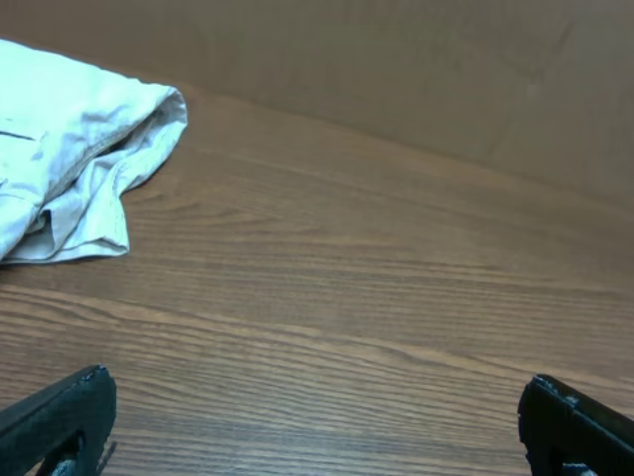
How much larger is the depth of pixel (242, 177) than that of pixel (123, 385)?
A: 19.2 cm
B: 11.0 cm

A: 19.2 cm

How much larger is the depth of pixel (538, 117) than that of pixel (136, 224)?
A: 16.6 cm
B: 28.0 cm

B: 28.0 cm

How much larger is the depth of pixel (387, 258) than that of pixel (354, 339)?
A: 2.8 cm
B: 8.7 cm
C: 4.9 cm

B: 8.7 cm

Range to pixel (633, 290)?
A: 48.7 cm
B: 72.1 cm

A: 48.7 cm

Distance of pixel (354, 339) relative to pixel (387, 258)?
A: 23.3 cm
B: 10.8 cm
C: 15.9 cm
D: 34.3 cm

B: 10.8 cm

